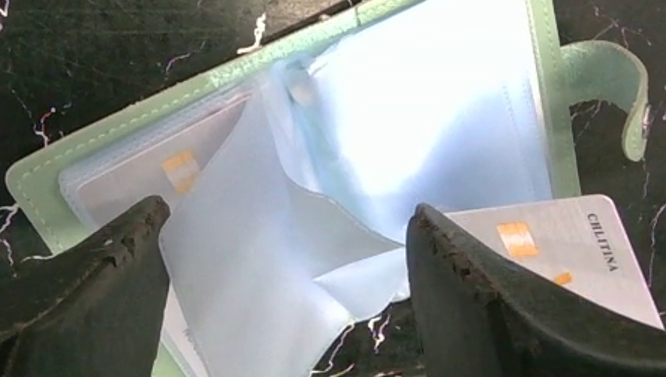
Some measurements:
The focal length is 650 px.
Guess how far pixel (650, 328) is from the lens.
0.082 m

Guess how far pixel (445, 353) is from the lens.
0.115 m

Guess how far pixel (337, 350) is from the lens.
0.235 m

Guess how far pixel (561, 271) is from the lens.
0.170 m

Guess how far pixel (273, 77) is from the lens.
0.174 m

